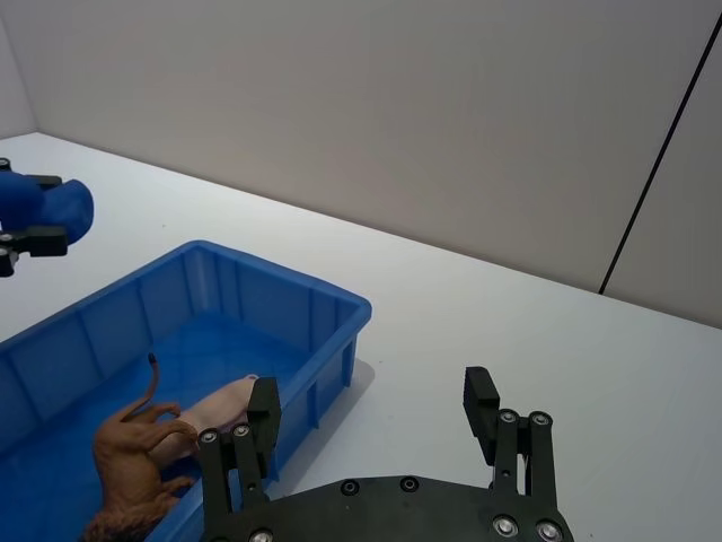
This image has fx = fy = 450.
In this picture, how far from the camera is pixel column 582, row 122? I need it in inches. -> 16.8 inches.
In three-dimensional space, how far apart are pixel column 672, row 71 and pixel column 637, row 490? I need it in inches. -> 13.3 inches.
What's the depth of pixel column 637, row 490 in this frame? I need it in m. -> 0.295 meters.
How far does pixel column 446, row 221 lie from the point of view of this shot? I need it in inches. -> 21.5 inches.
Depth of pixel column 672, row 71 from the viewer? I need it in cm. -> 37.7 centimeters.
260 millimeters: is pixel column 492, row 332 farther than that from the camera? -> Yes.
